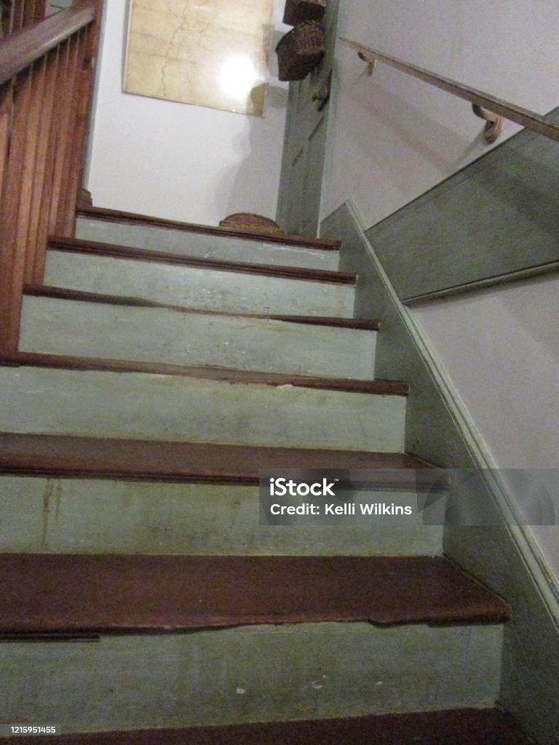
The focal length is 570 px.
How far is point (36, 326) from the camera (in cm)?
139.0
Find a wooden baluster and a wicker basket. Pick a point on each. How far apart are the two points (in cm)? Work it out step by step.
Wooden baluster: at (51, 160), depth ≈ 158.1 cm
Wicker basket: at (251, 223), depth ≈ 250.9 cm
Difference in the image plane ≈ 51.7 cm
Depth difference = 250.9 - 158.1 = 92.8 cm
Straight-line distance = √(difference in the image plane² + depth difference²) = √(51.7² + 92.8²) = 106.2 cm
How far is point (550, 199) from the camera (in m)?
1.05
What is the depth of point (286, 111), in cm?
314.4
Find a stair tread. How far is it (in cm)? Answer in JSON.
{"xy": [199, 311], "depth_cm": 147.9}
